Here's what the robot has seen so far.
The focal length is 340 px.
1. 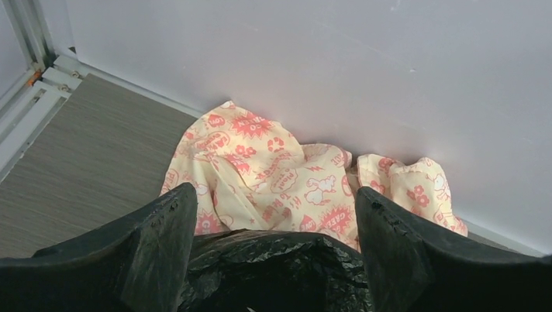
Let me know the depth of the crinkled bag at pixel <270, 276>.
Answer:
Around 8.9 inches
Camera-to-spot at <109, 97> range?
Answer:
Around 19.8 inches
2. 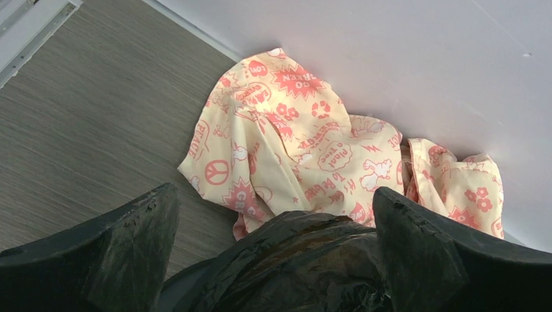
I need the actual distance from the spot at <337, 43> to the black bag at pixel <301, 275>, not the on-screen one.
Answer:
Around 12.3 inches
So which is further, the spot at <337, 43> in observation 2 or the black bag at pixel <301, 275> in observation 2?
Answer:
The spot at <337, 43> in observation 2
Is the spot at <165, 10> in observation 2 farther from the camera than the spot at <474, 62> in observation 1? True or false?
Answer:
True
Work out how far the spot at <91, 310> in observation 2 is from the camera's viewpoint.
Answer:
Around 3.2 inches
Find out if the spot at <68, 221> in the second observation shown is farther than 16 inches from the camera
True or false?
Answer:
False
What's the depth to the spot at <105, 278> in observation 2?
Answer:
Around 3.4 inches
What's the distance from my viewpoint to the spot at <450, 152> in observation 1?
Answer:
Around 19.8 inches
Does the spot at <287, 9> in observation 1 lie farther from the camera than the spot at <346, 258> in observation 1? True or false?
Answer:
True
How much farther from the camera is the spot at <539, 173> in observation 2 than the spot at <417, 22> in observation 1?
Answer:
4.4 inches
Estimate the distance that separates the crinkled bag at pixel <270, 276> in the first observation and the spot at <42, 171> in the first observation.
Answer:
Around 14.2 inches
